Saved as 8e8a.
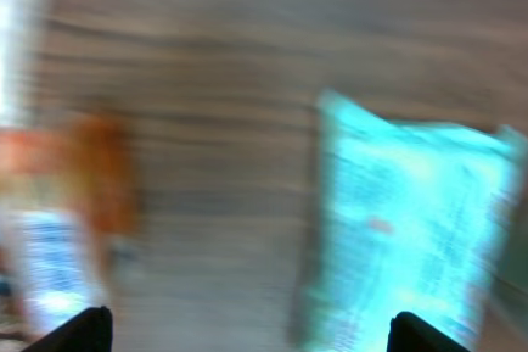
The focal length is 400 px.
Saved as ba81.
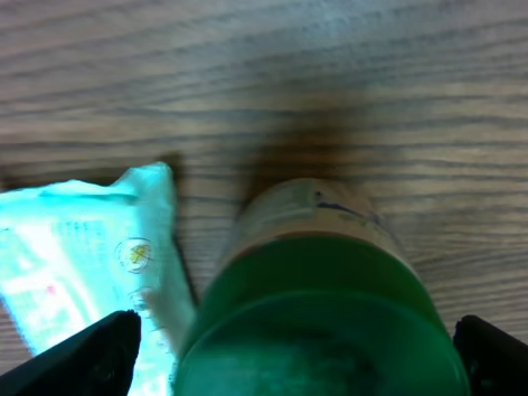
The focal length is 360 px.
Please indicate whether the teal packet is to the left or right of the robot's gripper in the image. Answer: Left
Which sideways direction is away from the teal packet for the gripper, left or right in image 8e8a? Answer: Left
